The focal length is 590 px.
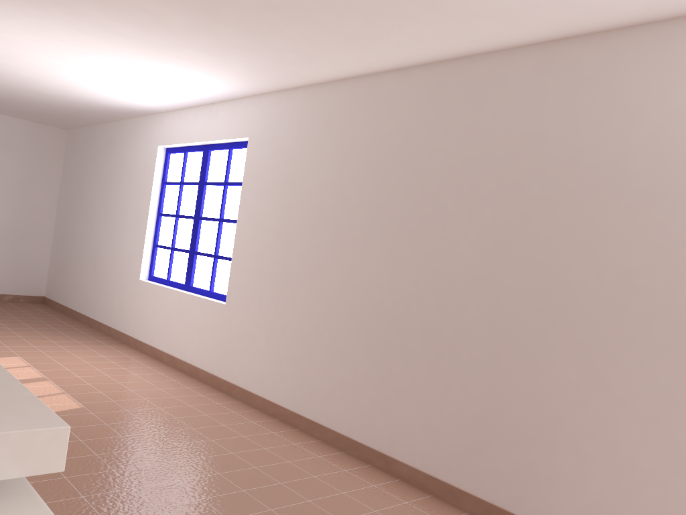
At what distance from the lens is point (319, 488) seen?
10.4 feet

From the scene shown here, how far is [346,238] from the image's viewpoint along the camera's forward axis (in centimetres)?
404

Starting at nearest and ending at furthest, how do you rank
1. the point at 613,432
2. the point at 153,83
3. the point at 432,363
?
the point at 613,432, the point at 432,363, the point at 153,83

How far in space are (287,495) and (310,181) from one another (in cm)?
224

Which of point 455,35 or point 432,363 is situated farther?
point 432,363

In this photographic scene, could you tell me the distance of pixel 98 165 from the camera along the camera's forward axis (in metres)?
7.49

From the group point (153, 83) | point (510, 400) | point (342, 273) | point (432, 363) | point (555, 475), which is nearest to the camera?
point (555, 475)

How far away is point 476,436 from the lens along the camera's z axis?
10.4 feet

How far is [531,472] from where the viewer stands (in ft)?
9.56

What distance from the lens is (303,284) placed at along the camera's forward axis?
4.33m

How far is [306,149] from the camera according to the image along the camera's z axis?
4.47m

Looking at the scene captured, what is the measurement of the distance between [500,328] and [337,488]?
48.4 inches

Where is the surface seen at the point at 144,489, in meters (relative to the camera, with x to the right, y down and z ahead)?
(-0.96, 1.12, 2.87)

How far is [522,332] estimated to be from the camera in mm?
3028

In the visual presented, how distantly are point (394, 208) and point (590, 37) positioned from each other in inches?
56.7

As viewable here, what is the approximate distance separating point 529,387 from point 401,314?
3.03 feet

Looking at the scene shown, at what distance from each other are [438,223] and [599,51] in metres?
1.21

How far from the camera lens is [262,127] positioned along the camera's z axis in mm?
4921

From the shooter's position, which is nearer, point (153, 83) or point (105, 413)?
point (105, 413)

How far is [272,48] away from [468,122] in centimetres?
135

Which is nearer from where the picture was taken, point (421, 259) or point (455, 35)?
point (455, 35)

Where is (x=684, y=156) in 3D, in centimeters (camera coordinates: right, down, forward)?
(147, -43, 256)

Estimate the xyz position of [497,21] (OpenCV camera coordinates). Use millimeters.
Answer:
(761, -1160, 2928)
